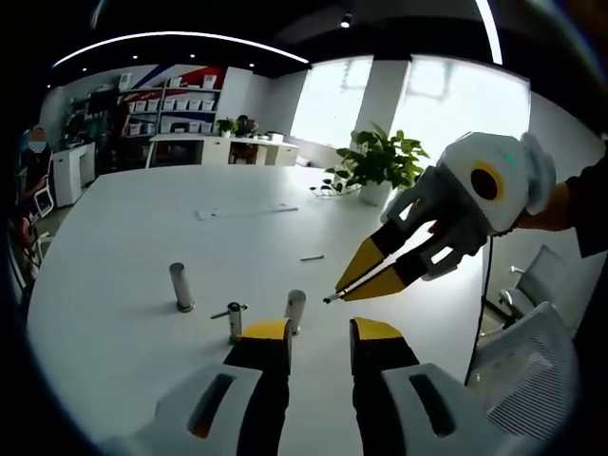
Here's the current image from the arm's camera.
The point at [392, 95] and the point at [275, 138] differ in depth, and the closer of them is the point at [392, 95].
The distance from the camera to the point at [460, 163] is 10.5 centimeters.
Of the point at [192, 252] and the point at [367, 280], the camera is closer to the point at [367, 280].
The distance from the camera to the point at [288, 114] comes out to 408.5 centimeters.
